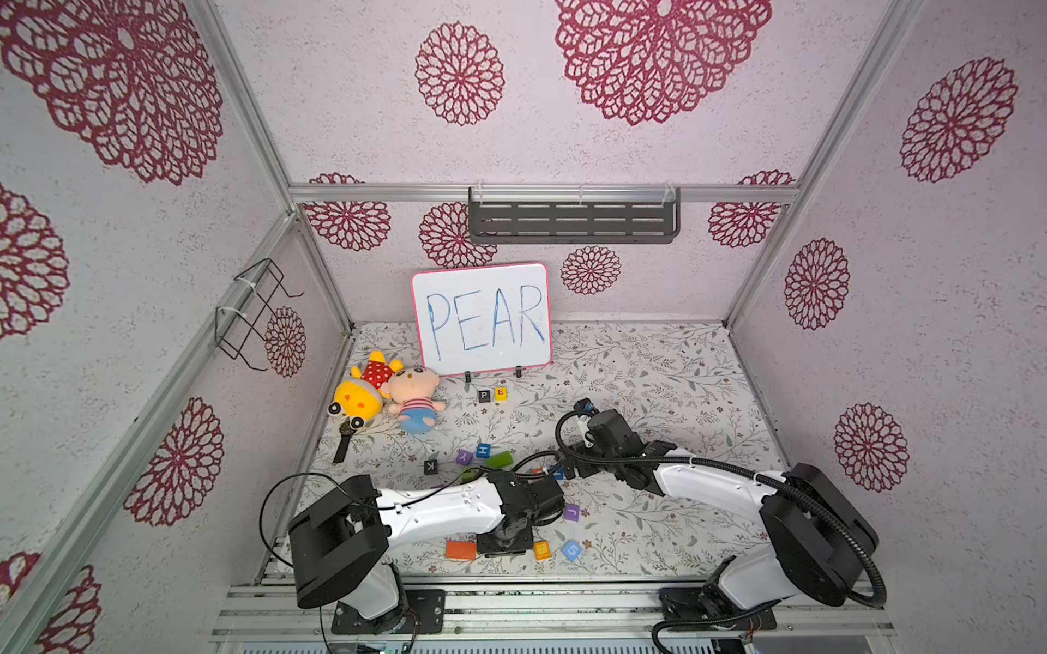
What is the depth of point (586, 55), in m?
0.761
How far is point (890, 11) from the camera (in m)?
0.706
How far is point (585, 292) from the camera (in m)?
1.209
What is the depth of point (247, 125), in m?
0.813
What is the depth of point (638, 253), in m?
1.109
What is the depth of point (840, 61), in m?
0.770
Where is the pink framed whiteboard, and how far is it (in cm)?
(484, 318), 106.2 cm
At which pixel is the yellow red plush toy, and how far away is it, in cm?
(359, 398), 98.4 cm
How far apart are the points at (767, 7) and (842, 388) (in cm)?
73.6
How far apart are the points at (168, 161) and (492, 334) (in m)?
0.692
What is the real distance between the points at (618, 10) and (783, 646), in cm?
117.2
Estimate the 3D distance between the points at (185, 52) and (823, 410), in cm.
141.2
